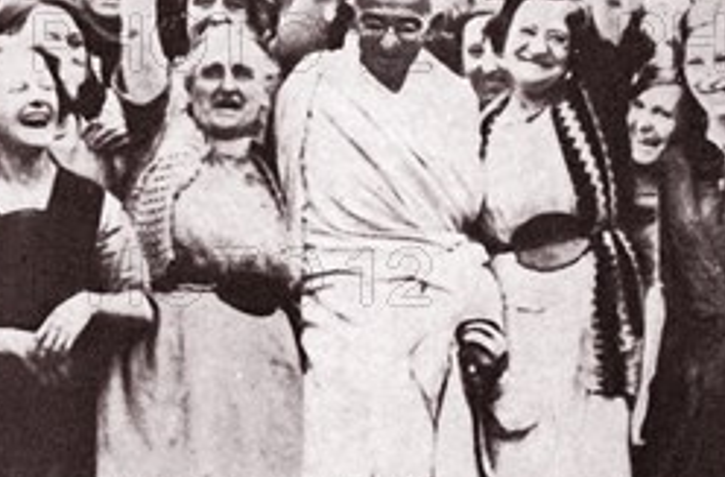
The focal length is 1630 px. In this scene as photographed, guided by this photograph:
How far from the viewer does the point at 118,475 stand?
4.09 m

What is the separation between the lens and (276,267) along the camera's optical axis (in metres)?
4.18

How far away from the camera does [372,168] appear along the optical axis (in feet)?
13.9

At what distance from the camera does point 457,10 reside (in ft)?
14.2

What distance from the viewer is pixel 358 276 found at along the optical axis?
421 centimetres

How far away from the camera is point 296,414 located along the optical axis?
164 inches

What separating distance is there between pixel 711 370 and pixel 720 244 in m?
0.34

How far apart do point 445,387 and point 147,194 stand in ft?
3.02

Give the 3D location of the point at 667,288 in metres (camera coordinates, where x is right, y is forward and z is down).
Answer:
(0.81, 4.36, 0.13)

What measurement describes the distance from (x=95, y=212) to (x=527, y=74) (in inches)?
46.8

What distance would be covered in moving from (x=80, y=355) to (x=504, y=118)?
127 centimetres

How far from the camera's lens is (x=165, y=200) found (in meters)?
4.17

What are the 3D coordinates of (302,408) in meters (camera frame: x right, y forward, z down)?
(-0.15, 4.17, 0.44)

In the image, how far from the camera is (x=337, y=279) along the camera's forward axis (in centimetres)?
420

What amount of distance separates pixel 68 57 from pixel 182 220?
0.50m

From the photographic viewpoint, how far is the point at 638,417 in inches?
170

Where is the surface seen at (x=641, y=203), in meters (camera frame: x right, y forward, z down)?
(0.74, 4.37, -0.09)

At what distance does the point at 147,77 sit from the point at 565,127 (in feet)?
3.62
